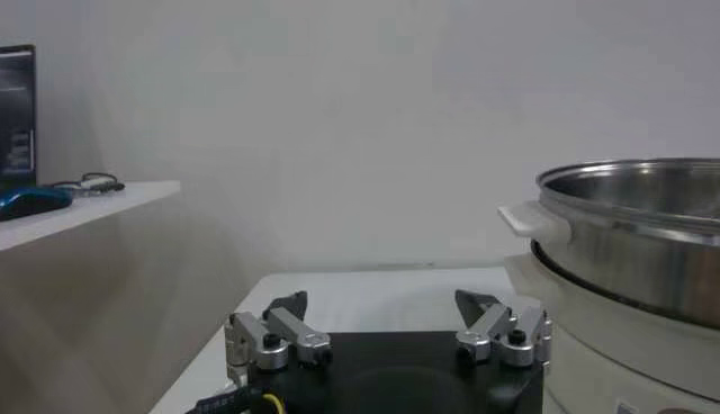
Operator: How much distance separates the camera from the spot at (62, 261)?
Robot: About 820 millimetres.
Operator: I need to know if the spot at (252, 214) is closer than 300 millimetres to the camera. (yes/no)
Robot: No.
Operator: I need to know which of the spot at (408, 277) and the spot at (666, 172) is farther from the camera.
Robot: The spot at (408, 277).
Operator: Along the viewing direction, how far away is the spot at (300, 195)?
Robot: About 727 millimetres.
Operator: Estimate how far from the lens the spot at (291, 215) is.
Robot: About 739 millimetres.
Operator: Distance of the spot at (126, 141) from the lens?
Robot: About 740 millimetres.
